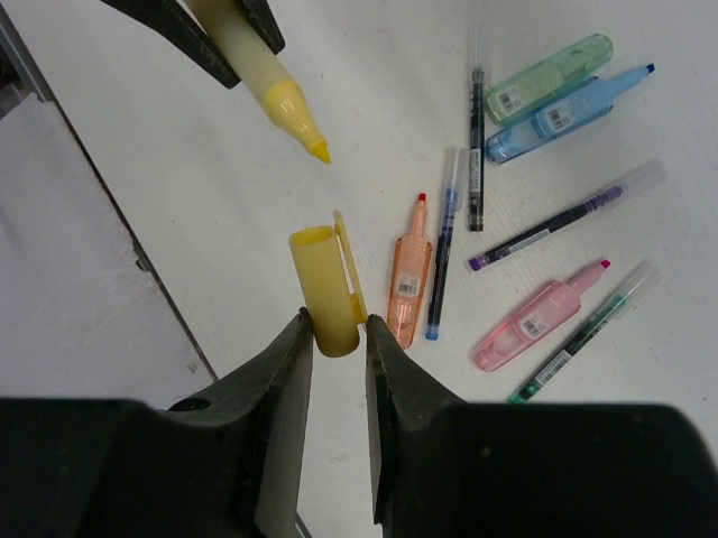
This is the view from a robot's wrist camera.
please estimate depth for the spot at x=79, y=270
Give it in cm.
38.1
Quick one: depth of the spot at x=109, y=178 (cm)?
36.6
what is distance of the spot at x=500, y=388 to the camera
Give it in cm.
33.3
